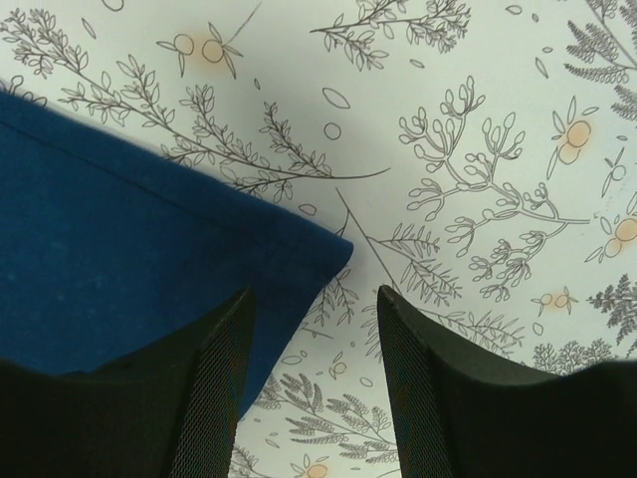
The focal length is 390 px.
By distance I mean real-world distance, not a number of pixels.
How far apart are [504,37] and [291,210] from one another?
100mm

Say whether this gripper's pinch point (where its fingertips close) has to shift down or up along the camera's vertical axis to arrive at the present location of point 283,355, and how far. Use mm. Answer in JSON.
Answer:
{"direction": "down", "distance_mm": 31}

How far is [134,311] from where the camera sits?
0.504 ft

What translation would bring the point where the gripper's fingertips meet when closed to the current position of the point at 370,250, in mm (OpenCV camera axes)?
(23, -16, 14)

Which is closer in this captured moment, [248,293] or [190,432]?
[190,432]

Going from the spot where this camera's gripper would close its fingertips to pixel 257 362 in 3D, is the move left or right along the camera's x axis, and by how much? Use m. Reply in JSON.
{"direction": "left", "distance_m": 0.026}

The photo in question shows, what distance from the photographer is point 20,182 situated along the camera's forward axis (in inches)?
5.10

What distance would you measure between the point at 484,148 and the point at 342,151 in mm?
57

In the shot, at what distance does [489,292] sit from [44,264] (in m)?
0.184

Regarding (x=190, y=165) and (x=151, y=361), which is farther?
(x=190, y=165)

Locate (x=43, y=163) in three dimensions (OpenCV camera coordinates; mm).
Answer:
(-92, -27, 129)

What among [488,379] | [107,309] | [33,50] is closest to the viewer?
[488,379]

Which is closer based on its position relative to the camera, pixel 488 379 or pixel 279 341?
pixel 488 379

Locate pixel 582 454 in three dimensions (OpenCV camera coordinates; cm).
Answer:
(2.6, 2.1, 3.8)

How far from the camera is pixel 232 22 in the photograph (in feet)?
0.410

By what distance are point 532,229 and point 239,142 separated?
13.1 centimetres

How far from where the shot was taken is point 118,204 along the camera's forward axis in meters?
0.137

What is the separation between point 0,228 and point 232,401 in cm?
10.2

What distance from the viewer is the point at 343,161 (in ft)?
0.484

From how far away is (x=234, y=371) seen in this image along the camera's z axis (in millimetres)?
112

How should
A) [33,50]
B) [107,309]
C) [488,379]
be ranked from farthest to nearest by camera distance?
1. [107,309]
2. [33,50]
3. [488,379]

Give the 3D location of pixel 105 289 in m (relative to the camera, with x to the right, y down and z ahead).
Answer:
(-0.082, 0.017, 0.148)

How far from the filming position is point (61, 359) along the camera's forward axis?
0.157 meters

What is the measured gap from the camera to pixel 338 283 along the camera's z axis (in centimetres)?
16.6

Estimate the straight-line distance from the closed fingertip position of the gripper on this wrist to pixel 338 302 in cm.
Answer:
2.3

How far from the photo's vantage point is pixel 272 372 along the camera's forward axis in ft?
0.583

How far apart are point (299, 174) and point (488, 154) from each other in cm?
7.6
